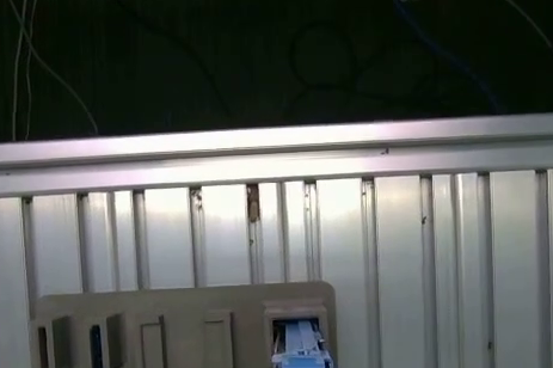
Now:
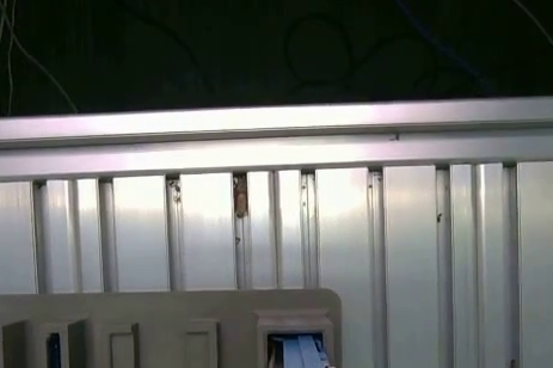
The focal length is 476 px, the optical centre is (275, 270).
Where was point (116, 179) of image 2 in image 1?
[147, 191]
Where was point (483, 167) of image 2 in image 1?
[460, 177]
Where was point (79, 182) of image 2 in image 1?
[116, 193]
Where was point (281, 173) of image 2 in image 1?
[287, 184]
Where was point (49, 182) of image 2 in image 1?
[91, 194]
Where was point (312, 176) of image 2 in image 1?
[314, 185]
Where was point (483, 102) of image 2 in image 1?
[460, 120]
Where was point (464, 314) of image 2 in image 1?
[446, 304]
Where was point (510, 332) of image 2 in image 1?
[486, 319]
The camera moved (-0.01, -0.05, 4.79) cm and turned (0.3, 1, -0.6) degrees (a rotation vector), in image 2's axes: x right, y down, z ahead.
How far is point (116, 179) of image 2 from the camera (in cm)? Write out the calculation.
Match in image 1: (147, 191)
Lens distortion: small
Without the rotation = (147, 191) rotated by (-0.3, -1, 0.6) degrees = (139, 192)
Shift in x = 139 - 116 = 23 px
Pixels from centre = 139 - 275 = -136 px
Depth = (focal length * move right - pixels from centre * move ahead) / shift = (476 * (-0.01) - (-136) * 4.79) / 23 = (-4.76 - (-651.44)) / 23 = 646.68 / 23 = 28.1 cm
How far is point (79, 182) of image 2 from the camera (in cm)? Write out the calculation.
Match in image 1: (116, 193)
Lens distortion: small
Without the rotation = (116, 193) rotated by (-0.3, -1, 0.6) degrees = (108, 193)
Shift in x = 108 - 79 = 29 px
Pixels from centre = 108 - 275 = -167 px
Depth = (focal length * move right - pixels from centre * move ahead) / shift = (476 * (-0.01) - (-167) * 4.79) / 29 = (-4.76 - (-799.93)) / 29 = 795.17 / 29 = 27.4 cm
